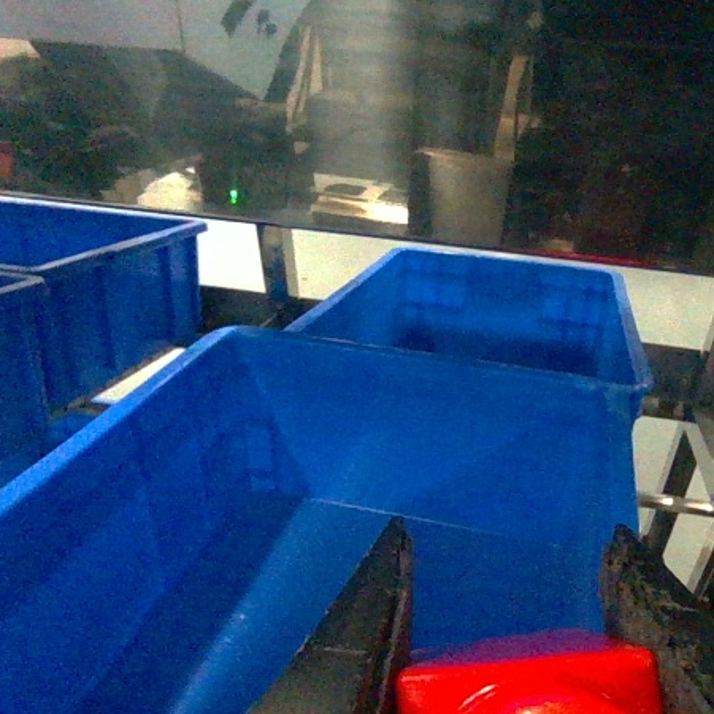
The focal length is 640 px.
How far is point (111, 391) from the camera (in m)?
0.870
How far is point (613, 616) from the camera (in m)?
0.087
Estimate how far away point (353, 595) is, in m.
0.077
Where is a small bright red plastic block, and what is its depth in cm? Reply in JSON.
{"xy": [549, 697], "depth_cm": 6.9}
